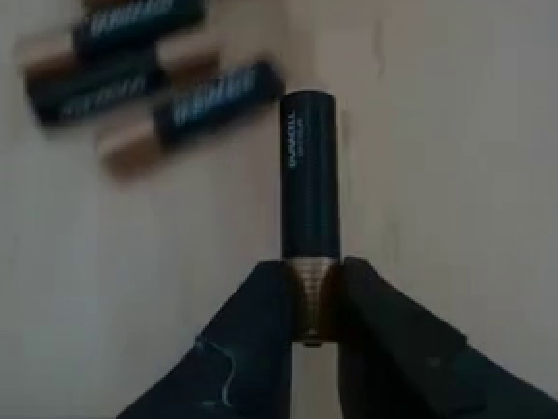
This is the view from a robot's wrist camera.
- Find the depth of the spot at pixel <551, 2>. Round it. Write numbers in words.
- six inches
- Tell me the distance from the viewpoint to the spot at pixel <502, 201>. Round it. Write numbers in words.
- six inches
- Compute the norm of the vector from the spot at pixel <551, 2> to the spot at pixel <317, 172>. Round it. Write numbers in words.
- four inches
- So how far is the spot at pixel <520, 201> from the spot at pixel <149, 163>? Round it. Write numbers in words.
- three inches
